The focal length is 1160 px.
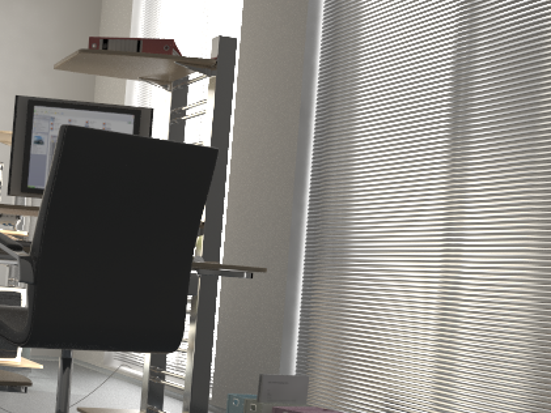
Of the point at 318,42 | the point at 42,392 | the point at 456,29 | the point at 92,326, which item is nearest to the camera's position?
the point at 92,326

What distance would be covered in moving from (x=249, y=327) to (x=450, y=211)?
1.68 meters

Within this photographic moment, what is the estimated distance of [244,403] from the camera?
494 centimetres

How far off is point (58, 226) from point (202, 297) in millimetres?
1221

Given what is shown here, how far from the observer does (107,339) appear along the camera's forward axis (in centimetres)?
315

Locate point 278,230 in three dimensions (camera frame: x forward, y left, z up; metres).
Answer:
(5.64, -0.01, -0.12)

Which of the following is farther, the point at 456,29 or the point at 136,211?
the point at 456,29

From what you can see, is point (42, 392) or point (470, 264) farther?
point (42, 392)

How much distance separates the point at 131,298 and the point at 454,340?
158 cm

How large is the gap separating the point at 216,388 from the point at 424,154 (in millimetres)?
2066

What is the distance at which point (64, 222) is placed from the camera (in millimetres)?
3027

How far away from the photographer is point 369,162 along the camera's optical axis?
5.04 metres

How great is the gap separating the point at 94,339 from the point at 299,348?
2434 millimetres

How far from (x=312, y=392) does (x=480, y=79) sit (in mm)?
1689

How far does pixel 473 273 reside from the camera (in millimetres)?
4288

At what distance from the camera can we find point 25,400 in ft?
18.9

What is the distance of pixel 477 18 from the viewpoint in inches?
175

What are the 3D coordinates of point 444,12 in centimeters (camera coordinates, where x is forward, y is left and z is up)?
(466, -64, 75)

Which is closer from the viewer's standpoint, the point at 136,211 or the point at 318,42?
the point at 136,211

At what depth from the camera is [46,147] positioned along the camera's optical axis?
4.25 m

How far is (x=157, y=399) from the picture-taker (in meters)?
4.57

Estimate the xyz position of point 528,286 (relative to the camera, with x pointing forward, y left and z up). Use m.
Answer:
(4.00, -0.83, -0.27)

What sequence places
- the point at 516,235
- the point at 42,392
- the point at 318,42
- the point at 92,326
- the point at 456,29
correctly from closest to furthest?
the point at 92,326, the point at 516,235, the point at 456,29, the point at 318,42, the point at 42,392
